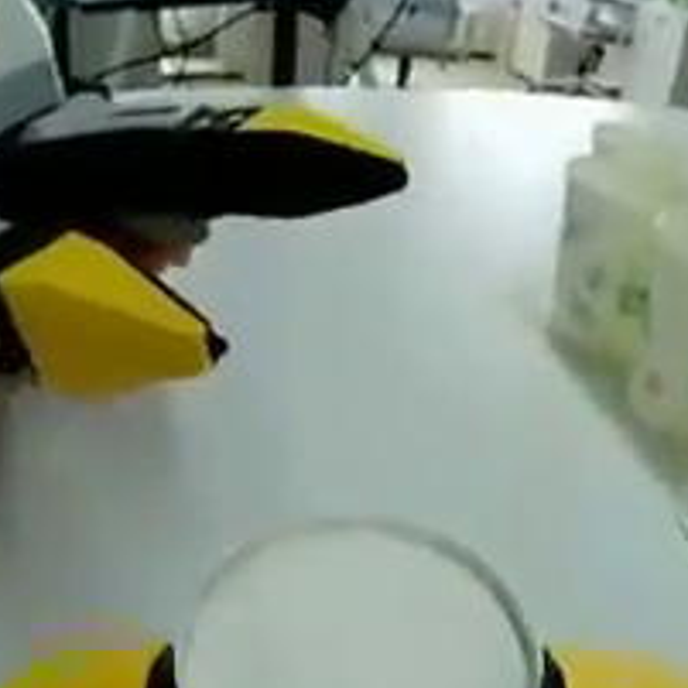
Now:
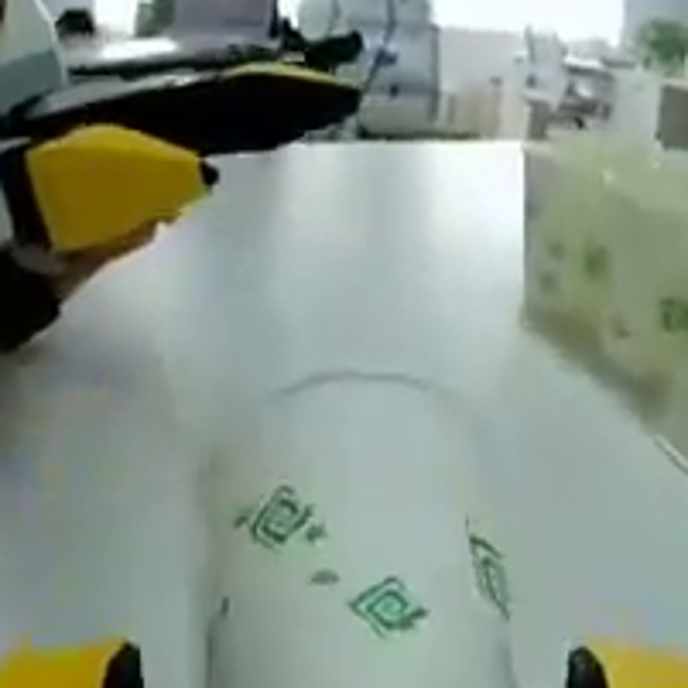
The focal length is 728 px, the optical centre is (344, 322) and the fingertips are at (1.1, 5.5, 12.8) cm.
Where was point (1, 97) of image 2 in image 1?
out of view
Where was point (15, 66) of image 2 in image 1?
out of view
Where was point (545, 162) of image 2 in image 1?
[591, 191]
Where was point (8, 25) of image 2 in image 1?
out of view
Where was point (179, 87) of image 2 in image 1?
[182, 127]
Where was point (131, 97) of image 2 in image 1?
[131, 132]
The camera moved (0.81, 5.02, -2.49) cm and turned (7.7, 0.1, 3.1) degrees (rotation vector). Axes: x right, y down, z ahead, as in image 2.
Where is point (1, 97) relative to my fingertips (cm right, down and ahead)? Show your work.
Match in image 1: out of view, so can't triangulate
Depth ≈ 23.2 cm
Right of the camera ≈ -12.4 cm
Down from the camera ≈ -8.1 cm
From the fingertips = (right, down, depth) - fingertips = (-12.4, -8.1, 23.2) - (1.1, 5.5, 12.8) = (-13.5, -13.6, 10.4) cm
If I closed now, would that point be between the fingertips? no
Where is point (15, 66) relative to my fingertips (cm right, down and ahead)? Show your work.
Match in image 1: out of view, so can't triangulate
Depth ≈ 23.6 cm
Right of the camera ≈ -12.1 cm
Down from the camera ≈ -9.4 cm
From the fingertips = (right, down, depth) - fingertips = (-12.1, -9.4, 23.6) - (1.1, 5.5, 12.8) = (-13.2, -14.9, 10.8) cm
If I closed now, would that point be between the fingertips? no
